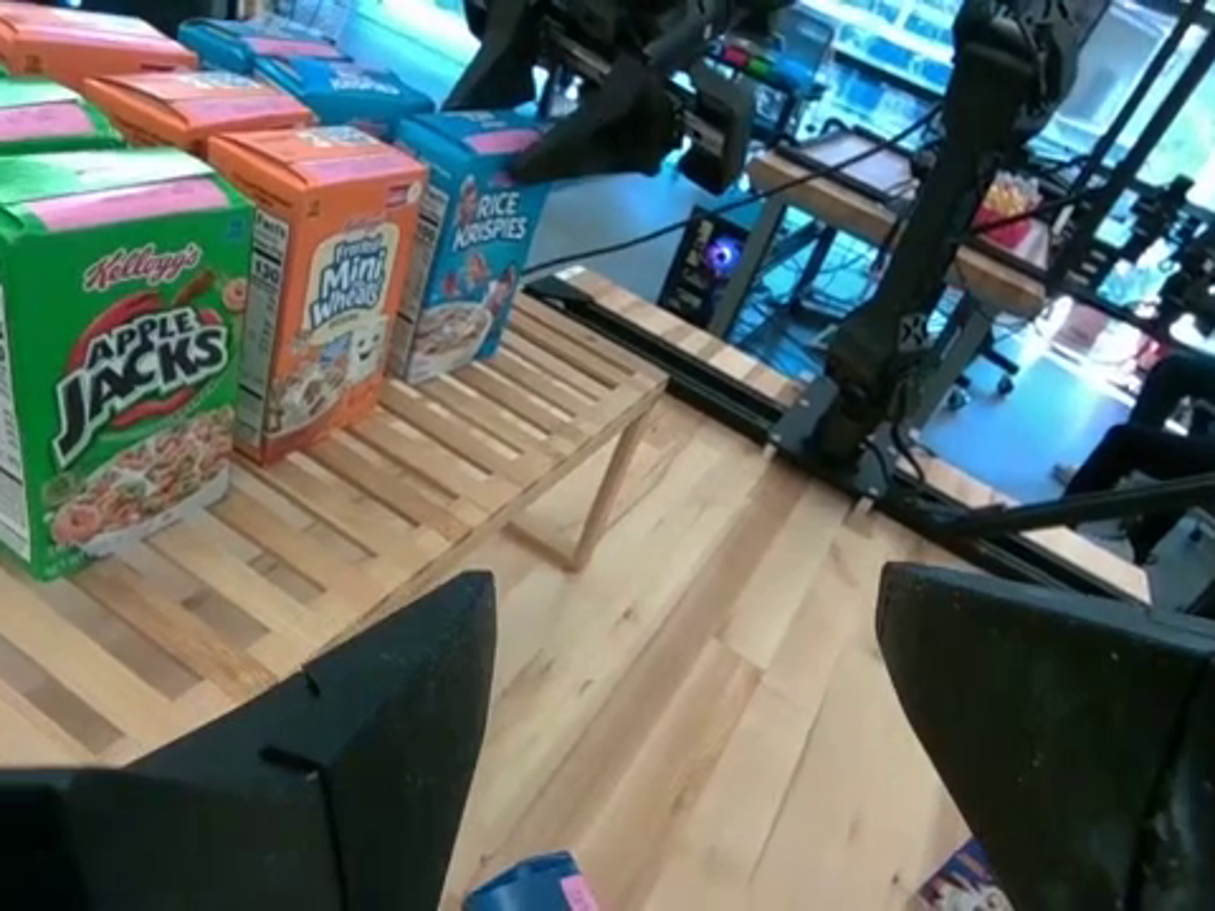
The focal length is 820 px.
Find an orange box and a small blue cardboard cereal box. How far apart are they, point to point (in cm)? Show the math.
Orange box: pixel (165, 110), depth: about 27.7 cm
Small blue cardboard cereal box: pixel (482, 213), depth: about 37.8 cm
Offset in the image plane: about 9.3 cm
Depth offset = 37.8 - 27.7 = 10.1 cm
Total distance = sqrt(offset in the image plane^2 + depth offset^2) = sqrt(9.3^2 + 10.1^2) = 13.7 cm
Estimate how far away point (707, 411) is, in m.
0.86
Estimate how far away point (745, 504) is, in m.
0.75
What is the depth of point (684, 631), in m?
0.59
